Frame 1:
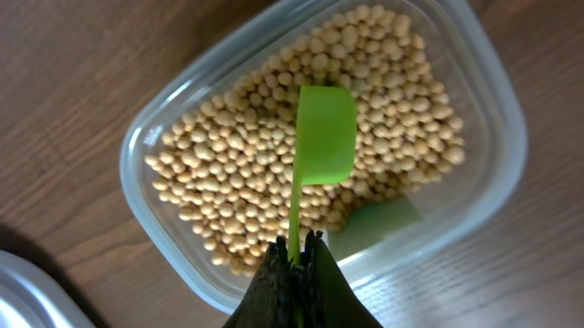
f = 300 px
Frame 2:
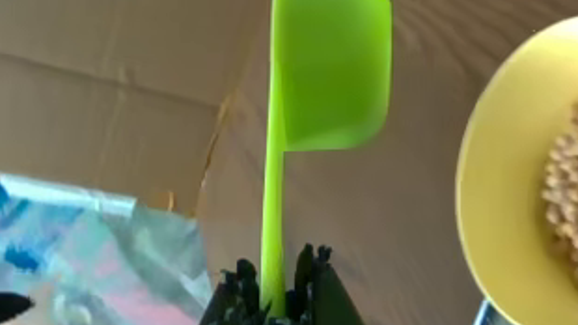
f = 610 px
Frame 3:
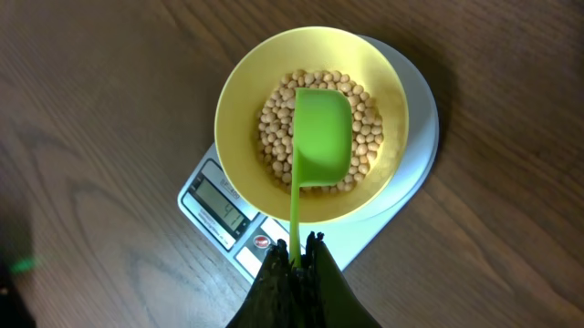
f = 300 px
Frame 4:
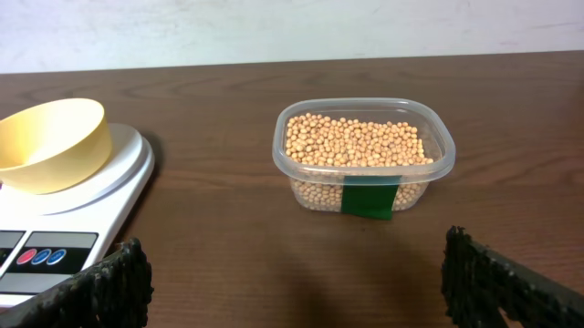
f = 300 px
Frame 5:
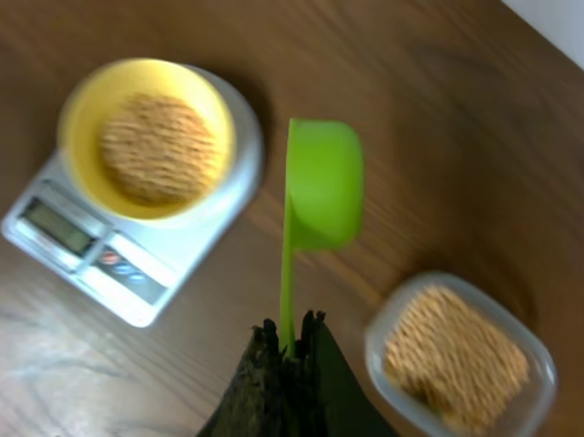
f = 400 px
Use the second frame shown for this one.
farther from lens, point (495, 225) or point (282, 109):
Point (495, 225)
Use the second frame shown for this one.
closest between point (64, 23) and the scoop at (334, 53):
The scoop at (334, 53)
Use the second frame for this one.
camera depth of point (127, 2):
907 mm
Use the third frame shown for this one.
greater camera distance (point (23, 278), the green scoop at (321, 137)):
Point (23, 278)
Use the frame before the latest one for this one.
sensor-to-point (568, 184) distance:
302 mm
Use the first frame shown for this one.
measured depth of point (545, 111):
172 mm
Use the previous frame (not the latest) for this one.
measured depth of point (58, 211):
282 mm
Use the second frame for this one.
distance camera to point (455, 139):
426 mm
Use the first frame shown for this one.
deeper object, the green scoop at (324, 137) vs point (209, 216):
Point (209, 216)
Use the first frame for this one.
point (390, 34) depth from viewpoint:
127 mm
